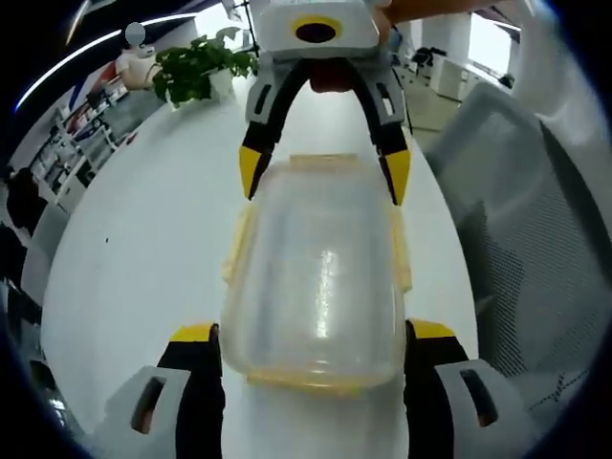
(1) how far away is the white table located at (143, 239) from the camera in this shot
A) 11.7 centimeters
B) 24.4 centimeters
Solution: B) 24.4 centimeters
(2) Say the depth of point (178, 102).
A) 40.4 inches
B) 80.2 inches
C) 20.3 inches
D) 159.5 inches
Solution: C) 20.3 inches
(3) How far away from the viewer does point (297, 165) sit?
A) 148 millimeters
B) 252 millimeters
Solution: B) 252 millimeters
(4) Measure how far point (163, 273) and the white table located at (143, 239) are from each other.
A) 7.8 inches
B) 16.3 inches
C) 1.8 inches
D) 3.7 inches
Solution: D) 3.7 inches
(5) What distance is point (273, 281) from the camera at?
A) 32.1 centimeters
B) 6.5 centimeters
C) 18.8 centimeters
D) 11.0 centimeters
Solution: C) 18.8 centimeters
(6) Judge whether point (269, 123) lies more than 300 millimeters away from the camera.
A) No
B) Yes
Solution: A) No
